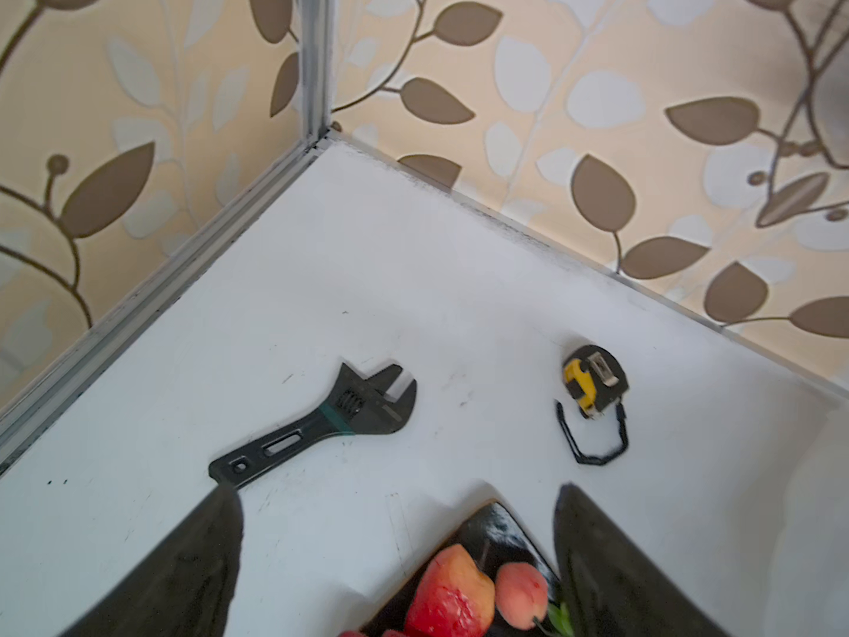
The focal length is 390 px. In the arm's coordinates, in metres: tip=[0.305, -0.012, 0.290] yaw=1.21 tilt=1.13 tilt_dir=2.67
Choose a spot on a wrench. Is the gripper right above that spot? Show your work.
Wrench: pixel (319, 421)
Spot straight below the gripper: (315, 577)
Error right in the picture ≈ -0.010 m
Error up in the picture ≈ 0.113 m
Picture right, in the arm's axes = (cos(yaw), sin(yaw)) = (cos(1.21), sin(1.21)) = (0.353, 0.936)
Picture up, in the arm's axes = (-sin(yaw), cos(yaw)) = (-0.936, 0.353)
Move = error right × picture right + error up × picture up = -0.010 × (0.353, 0.936) + 0.113 × (-0.936, 0.353) = (-0.109, 0.031) m
Goal = tip + move = (0.305, -0.012) + (-0.109, 0.031) = (0.196, 0.019) m
Length of the move = √((-0.109)² + 0.031²) = 0.113 m
Lined up (within 0.02 m)? 0.113 ≥ 0.02, so no
